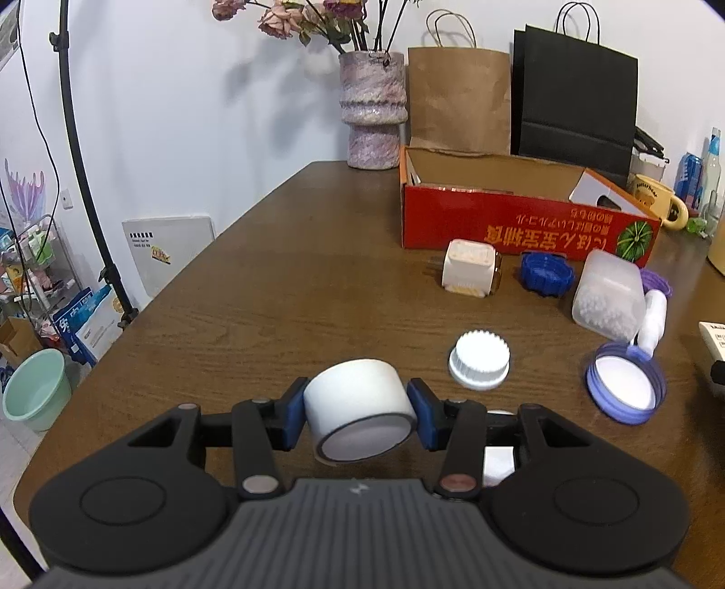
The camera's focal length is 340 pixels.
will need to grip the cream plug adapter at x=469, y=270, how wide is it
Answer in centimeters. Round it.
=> 5 cm
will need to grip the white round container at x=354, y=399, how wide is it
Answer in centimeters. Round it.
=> 4 cm
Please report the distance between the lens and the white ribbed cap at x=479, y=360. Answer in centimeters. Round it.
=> 20 cm
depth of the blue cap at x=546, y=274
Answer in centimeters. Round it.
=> 28 cm
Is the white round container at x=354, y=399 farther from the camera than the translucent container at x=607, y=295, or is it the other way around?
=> the translucent container
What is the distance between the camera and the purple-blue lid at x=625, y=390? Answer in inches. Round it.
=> 7 in
